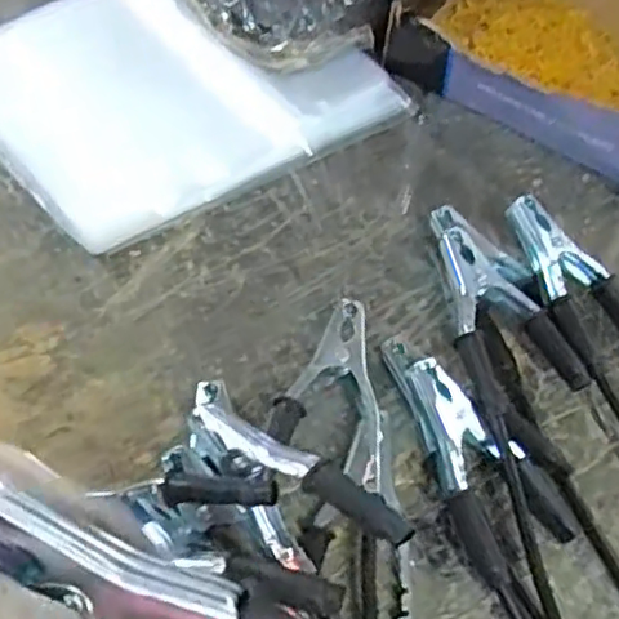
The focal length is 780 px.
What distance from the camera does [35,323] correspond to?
0.575 m

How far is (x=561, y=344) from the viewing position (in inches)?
21.27

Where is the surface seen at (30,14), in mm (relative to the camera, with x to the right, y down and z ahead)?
(-255, -269, 728)

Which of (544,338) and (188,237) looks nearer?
(544,338)

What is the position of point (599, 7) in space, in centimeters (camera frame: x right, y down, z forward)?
(27.3, -28.5, 74.0)

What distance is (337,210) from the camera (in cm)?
63.3

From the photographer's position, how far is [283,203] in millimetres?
639

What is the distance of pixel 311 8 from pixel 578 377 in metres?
0.370

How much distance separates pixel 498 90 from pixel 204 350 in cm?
32.1

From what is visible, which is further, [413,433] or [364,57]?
[364,57]

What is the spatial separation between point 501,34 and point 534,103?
11.5 centimetres

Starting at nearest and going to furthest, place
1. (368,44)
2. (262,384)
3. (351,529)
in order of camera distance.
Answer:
(351,529)
(262,384)
(368,44)

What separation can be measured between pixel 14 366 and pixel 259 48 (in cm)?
33.6

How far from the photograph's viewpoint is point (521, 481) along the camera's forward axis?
1.641ft

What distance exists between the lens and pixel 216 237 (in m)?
0.620

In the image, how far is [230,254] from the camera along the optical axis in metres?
0.614

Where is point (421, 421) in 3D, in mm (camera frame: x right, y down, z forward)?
(75, 75, 524)

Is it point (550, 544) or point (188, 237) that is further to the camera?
point (188, 237)

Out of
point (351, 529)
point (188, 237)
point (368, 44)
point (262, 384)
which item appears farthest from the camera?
point (368, 44)

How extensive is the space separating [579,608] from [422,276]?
0.849 feet

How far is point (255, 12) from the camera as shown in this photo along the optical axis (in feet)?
2.207

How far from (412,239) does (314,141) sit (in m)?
0.124

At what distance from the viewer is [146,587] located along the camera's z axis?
235mm
